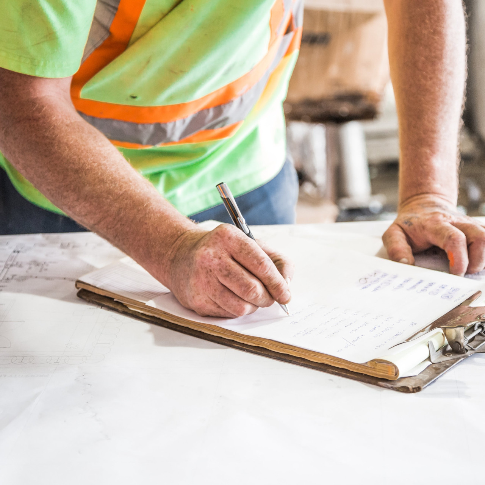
For the silver pen near (237,216) and the point at (223,105), which is farther from the camera?
the point at (223,105)
Let me know the depth of the point at (116,376).
559 mm
How far away does the wooden clipboard board near (278,356) sit from the point where this was shot?
571 mm
How much distance separates the camera from the point at (5,4)?
616 mm
